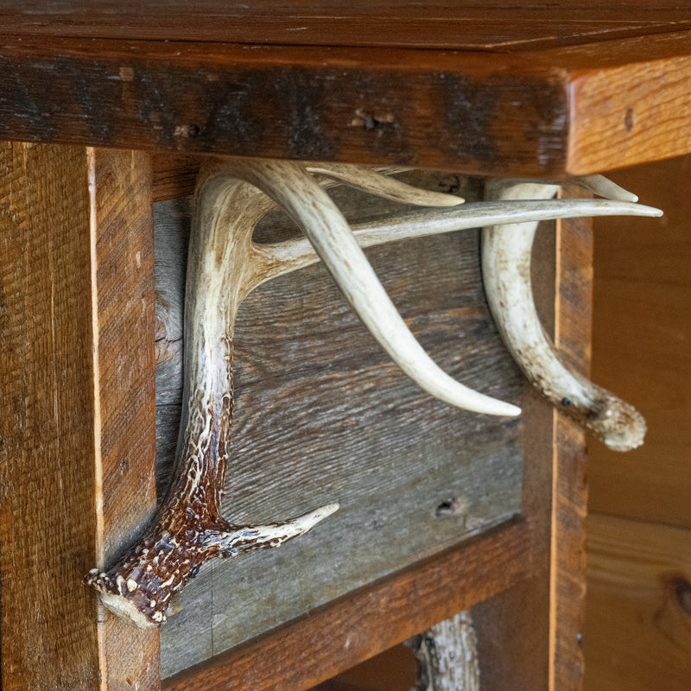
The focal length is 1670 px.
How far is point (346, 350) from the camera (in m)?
1.010
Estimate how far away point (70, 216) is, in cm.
80.9
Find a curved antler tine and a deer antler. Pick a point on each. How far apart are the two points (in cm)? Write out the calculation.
Curved antler tine: pixel (441, 224), depth ≈ 87.1 cm
Deer antler: pixel (212, 345), depth ≈ 87.6 cm
Gap in the image plane ≈ 13.5 cm
Depth gap = 87.6 - 87.1 = 0.5 cm
Total distance = √(gap in the image plane² + depth gap²) = √(13.5² + 0.5²) = 13.5 cm
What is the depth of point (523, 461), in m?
1.187
